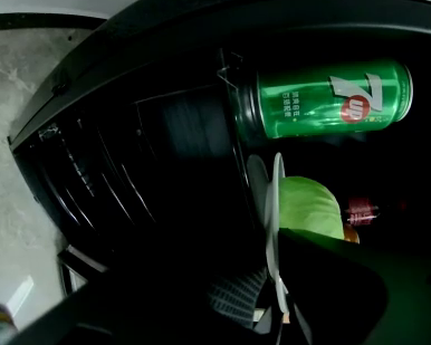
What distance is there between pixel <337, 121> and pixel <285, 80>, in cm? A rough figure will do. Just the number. 4
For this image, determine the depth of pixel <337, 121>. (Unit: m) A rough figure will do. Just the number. 0.08
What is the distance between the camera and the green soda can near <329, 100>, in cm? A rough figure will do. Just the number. 8
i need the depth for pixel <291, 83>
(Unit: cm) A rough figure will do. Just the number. 8
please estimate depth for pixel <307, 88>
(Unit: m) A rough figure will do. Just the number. 0.08
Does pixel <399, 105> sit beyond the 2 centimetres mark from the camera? yes
